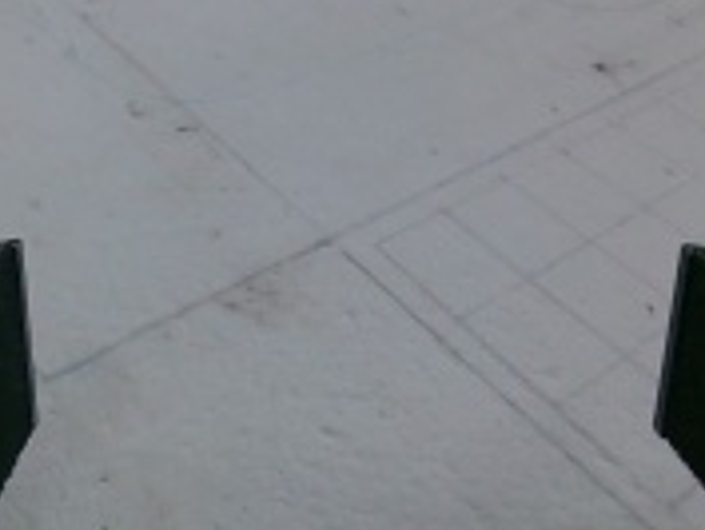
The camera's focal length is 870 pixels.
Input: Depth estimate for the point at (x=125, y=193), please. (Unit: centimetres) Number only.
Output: 18.0
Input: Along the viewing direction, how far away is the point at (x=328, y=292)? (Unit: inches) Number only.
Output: 6.6
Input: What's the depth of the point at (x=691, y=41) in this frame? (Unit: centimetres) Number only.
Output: 25.7
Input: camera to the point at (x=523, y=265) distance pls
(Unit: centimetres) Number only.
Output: 18.0
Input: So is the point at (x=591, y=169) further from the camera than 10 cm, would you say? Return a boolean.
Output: True
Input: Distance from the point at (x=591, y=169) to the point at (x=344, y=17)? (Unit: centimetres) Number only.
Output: 8.3
